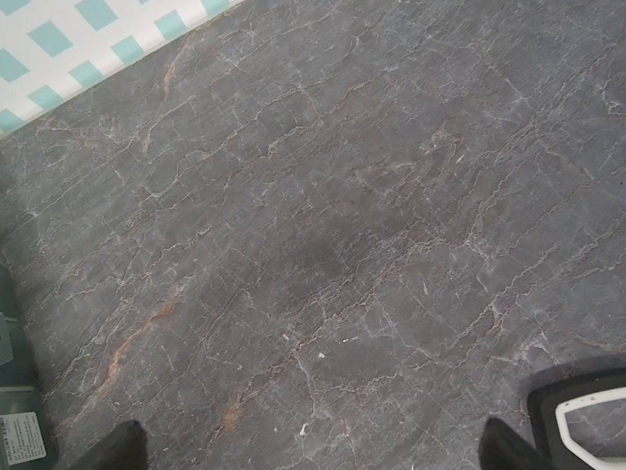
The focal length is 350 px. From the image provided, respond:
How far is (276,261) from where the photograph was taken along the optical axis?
0.28m

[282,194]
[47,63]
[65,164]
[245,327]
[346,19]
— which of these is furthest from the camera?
[47,63]

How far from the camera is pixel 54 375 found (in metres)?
0.29

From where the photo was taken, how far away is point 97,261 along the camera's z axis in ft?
1.07

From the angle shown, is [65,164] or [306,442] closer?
[306,442]

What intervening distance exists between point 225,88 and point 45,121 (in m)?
0.23

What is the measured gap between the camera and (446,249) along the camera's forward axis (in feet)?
0.83

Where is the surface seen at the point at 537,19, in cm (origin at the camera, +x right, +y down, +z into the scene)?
(18.8, -16.8, 29.8)

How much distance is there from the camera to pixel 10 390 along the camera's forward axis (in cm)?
26.5

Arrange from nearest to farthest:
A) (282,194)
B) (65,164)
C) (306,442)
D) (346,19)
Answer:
(306,442), (282,194), (346,19), (65,164)

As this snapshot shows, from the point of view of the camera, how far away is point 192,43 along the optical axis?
39.4cm

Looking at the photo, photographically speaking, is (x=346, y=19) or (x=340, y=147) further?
(x=346, y=19)

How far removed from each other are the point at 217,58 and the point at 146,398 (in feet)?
1.03

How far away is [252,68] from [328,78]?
0.08 metres

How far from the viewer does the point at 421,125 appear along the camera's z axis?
291 mm

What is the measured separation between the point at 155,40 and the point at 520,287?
46.3 centimetres

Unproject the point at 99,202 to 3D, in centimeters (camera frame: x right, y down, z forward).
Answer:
(-21.1, -2.9, 34.9)

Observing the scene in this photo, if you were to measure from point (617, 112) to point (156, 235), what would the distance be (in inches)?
14.87

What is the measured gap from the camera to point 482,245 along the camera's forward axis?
0.25m

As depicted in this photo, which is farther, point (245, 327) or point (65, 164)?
point (65, 164)

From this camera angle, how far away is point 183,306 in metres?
0.29

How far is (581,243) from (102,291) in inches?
14.87

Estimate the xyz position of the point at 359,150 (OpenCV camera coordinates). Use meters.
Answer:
(0.039, -0.066, 0.297)
